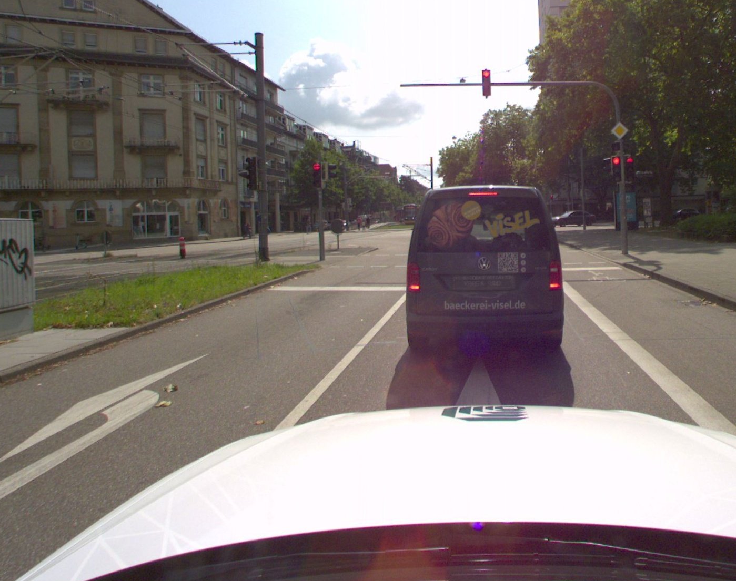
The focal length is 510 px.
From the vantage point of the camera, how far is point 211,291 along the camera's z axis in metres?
10.1

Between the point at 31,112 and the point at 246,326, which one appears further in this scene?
the point at 31,112

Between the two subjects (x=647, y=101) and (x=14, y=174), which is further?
(x=14, y=174)

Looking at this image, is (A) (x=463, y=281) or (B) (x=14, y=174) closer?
(A) (x=463, y=281)

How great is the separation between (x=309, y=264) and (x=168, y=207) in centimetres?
3672

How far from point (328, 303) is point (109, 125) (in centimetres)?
4562

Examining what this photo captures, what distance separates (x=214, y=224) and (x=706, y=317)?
5093cm

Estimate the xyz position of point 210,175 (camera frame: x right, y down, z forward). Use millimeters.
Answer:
(-14481, -11165, 52265)

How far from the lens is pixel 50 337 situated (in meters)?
7.24

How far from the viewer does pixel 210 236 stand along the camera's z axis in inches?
2071

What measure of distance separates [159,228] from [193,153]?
7964mm

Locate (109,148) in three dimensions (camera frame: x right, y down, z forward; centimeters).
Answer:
(-2113, -1218, 4748)

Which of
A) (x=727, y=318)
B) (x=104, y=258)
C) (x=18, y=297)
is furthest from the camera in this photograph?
(x=104, y=258)

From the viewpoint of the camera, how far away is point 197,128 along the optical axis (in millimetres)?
50283

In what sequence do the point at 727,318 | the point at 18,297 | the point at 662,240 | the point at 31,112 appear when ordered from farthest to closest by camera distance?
the point at 31,112 → the point at 662,240 → the point at 18,297 → the point at 727,318

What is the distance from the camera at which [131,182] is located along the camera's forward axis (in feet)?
155

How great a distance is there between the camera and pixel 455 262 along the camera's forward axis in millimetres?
5051

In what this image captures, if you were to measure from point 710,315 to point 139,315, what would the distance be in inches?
314

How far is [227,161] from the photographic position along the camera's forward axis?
55.2 meters

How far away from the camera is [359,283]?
11474mm

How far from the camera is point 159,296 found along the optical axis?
9.37 metres

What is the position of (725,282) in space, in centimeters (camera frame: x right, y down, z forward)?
(656, -7, 835)

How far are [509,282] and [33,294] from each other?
601 cm
